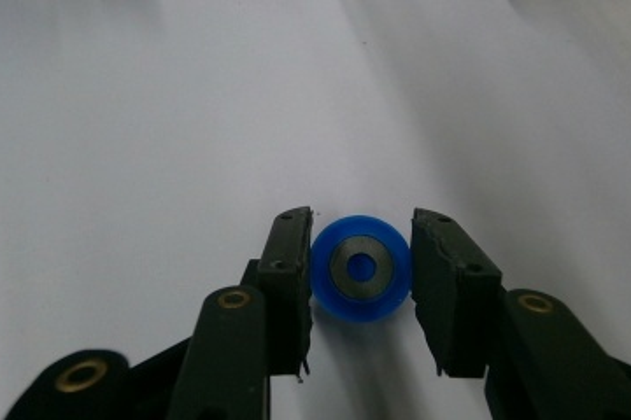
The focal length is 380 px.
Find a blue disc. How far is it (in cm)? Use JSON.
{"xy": [361, 266], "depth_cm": 8.5}
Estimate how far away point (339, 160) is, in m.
0.13
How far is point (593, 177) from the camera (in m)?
0.13
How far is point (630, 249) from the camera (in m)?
0.12
